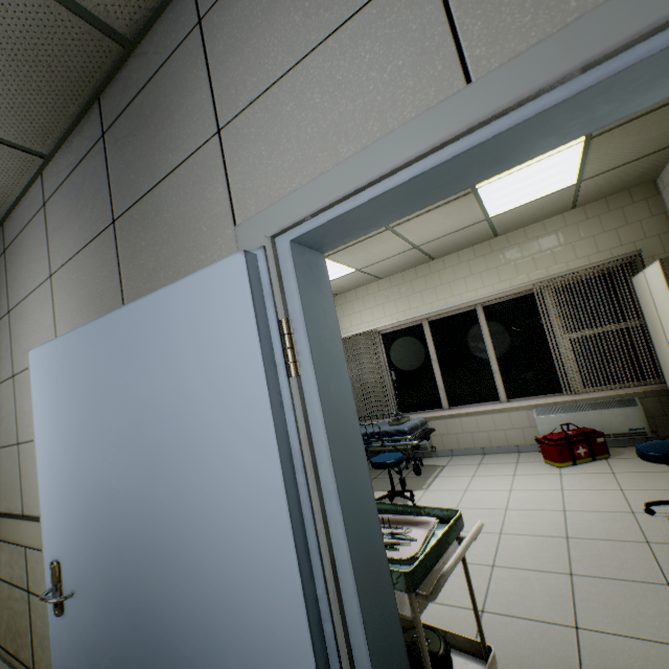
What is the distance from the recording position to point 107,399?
1339 millimetres

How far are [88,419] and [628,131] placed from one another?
4644 mm

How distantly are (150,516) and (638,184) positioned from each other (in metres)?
6.12

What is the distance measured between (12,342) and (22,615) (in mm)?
1896

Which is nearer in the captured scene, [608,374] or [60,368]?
[60,368]

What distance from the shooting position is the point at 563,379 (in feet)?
15.3

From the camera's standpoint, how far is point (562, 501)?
131 inches

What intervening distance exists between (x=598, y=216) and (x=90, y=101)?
5.70 m

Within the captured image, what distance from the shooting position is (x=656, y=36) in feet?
1.98

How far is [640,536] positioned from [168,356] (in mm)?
3517

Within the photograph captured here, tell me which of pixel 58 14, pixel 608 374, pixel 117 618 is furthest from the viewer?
pixel 608 374

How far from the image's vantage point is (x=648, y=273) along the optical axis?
355 cm

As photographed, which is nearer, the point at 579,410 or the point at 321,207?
the point at 321,207

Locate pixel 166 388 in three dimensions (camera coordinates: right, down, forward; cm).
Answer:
(-59, 19, 118)

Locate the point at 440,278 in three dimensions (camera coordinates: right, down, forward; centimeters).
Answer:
(182, -96, 574)

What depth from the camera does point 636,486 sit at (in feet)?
10.9

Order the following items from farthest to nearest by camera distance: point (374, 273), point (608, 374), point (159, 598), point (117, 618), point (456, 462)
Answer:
1. point (374, 273)
2. point (456, 462)
3. point (608, 374)
4. point (117, 618)
5. point (159, 598)

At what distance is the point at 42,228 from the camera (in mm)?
2176

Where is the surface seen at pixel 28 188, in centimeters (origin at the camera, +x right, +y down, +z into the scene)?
(-210, -100, 229)

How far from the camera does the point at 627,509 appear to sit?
2936mm

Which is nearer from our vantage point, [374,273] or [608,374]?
[608,374]

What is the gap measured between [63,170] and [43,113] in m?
0.31

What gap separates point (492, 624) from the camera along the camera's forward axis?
2004 mm
